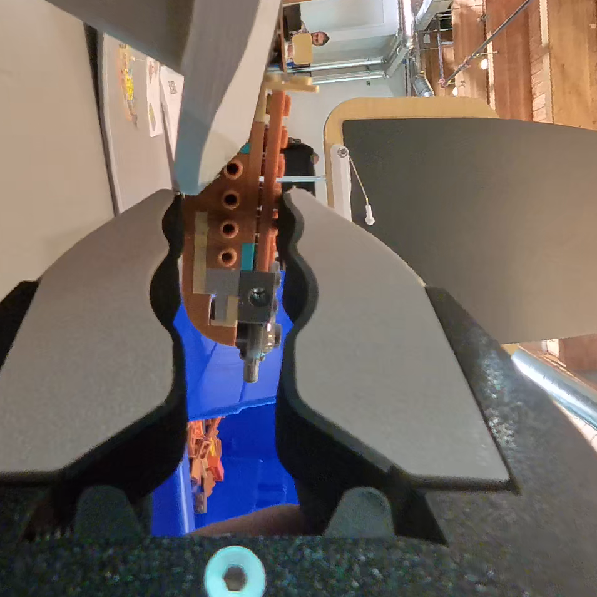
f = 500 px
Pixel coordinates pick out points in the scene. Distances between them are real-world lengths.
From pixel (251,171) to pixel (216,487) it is 43.5 centimeters.
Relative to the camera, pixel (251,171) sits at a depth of 12.6 centimeters.
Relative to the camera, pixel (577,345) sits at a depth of 476.8 centimeters.
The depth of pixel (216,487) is 50.2 centimeters.
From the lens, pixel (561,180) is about 72.4 centimeters away.
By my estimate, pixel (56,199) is 21.3 centimeters from the camera.
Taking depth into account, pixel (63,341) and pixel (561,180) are 77.5 centimeters apart.
